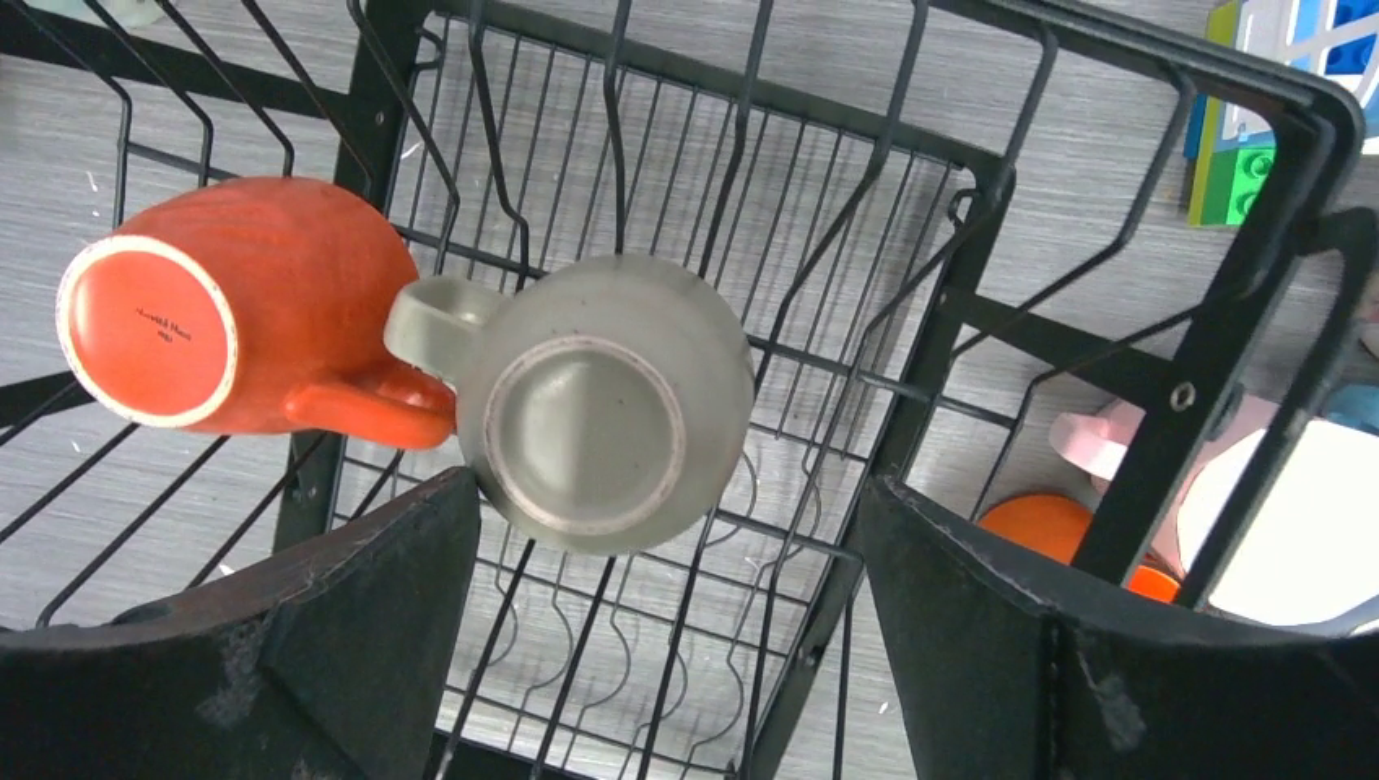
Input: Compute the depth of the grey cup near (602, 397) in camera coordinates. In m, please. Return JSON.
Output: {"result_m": 0.134}
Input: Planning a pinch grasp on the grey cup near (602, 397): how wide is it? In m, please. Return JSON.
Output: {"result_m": 0.062}
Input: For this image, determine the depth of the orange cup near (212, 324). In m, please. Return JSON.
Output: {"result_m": 0.136}
